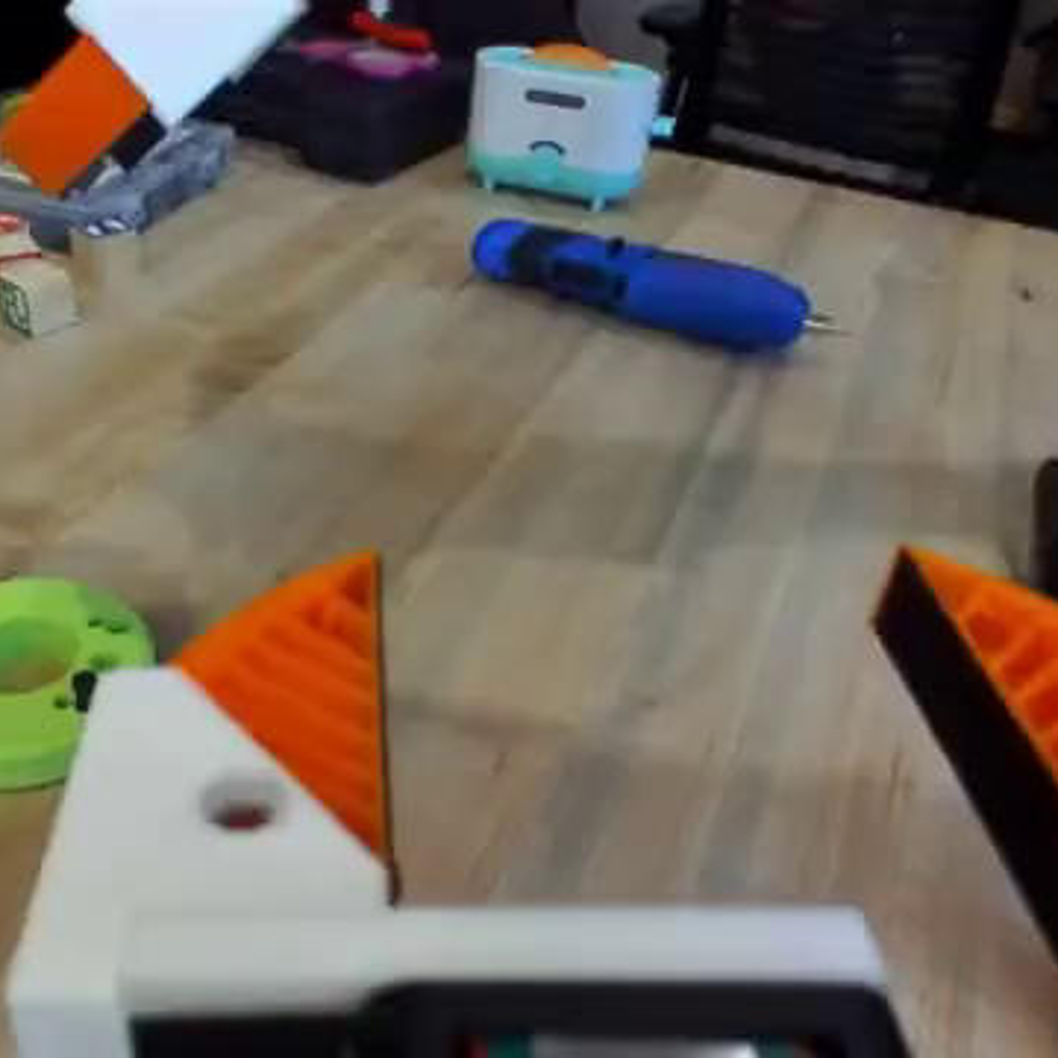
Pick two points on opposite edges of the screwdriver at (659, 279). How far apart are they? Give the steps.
Physical span ≈ 4.3 cm
Opposite edges: (647, 323), (668, 250)
Apparent span = √((668 - 647)² + (323 - 250)²) = 76 px
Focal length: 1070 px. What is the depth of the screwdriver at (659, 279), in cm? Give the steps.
Depth = focal length · physical span / apparent span = 1070 · 4.3 / 76 = 60.5 cm
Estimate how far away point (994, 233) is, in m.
0.817
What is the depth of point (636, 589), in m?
0.451
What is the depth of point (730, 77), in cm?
168.8
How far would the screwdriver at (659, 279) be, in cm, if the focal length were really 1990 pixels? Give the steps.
Depth = focal length · physical span / apparent span = 1990 · 4.3 / 76 = 112.6 cm
